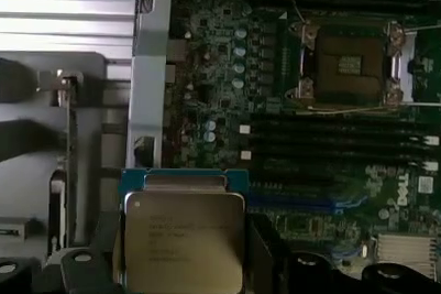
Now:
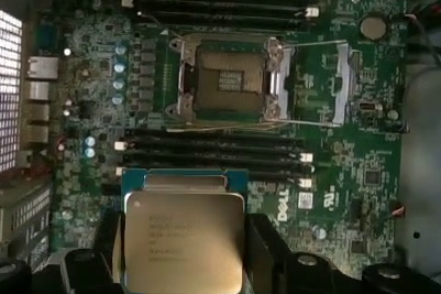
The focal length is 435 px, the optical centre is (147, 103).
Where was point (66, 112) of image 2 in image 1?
[187, 96]
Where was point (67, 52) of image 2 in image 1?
[188, 35]
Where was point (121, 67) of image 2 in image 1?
[242, 51]
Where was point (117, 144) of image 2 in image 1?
[242, 128]
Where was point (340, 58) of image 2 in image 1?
out of view
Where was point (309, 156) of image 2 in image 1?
[435, 139]
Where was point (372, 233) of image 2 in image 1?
out of view
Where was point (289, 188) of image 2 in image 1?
[409, 173]
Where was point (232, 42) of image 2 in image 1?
[351, 26]
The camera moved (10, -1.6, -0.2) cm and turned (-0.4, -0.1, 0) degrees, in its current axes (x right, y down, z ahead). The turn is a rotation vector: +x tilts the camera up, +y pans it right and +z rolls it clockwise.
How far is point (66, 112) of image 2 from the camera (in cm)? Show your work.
Same point in image 1: (187, 96)
Lens distortion: small
Corrected for the turn = (187, 96) rotated by (0.4, 0.1, 0) degrees = (188, 93)
Disparity in x = 188 - 66 = 122 px
Pixels from centre = 188 - 147 = 41 px
Depth = (focal length * move right - pixels from centre * move ahead) / disparity = (435 * 10 - 41 * (-0.2)) / 122 = (4350 - (-8.2)) / 122 = 4358.2 / 122 = 35.7 cm
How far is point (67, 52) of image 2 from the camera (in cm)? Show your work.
Same point in image 1: (188, 35)
Lens distortion: small
Corrected for the turn = (188, 35) rotated by (0.4, 0.1, 0) degrees = (189, 32)
Disparity in x = 189 - 67 = 122 px
Pixels from centre = 189 - 147 = 42 px
Depth = (focal length * move right - pixels from centre * move ahead) / disparity = (435 * 10 - 42 * (-0.2)) / 122 = (4350 - (-8.4)) / 122 = 4358.4 / 122 = 35.7 cm
